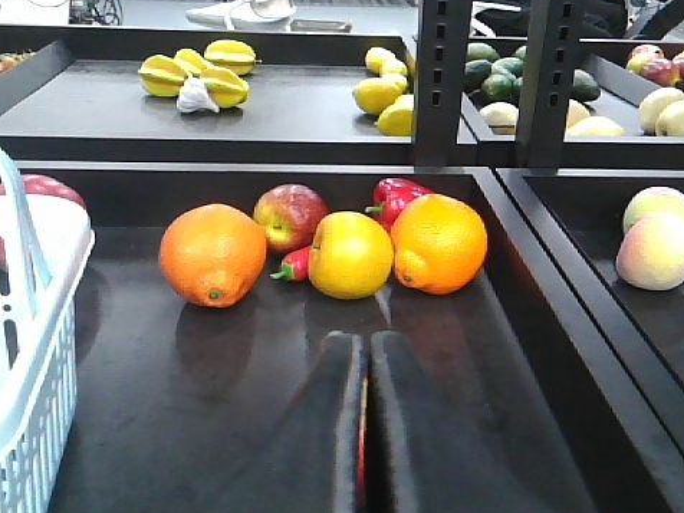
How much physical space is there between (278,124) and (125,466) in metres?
0.766

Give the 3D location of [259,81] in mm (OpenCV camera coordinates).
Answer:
(-164, -355, 1423)

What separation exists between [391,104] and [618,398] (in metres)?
0.844

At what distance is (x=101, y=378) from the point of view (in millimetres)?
577

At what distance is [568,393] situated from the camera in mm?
504

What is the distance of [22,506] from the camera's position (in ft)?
1.255

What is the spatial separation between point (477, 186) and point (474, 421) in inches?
12.63

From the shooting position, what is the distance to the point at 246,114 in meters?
1.217

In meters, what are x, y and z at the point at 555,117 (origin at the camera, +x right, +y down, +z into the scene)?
(0.251, -0.163, 0.814)

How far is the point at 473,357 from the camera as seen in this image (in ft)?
1.966

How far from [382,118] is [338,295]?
20.15 inches

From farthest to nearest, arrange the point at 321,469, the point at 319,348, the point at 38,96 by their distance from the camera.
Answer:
the point at 38,96, the point at 319,348, the point at 321,469

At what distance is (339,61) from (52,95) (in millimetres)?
591

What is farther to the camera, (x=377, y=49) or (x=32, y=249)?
(x=377, y=49)

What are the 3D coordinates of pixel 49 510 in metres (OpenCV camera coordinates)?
(-0.178, 0.155, 0.460)

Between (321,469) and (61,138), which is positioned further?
(61,138)

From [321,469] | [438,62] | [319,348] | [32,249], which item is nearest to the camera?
[321,469]

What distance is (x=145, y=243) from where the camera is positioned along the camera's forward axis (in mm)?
792

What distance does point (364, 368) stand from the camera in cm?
10.3

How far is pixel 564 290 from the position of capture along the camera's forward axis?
1.817 feet

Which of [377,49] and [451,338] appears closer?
[451,338]

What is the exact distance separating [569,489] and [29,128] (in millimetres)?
966

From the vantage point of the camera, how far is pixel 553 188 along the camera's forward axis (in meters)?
0.821
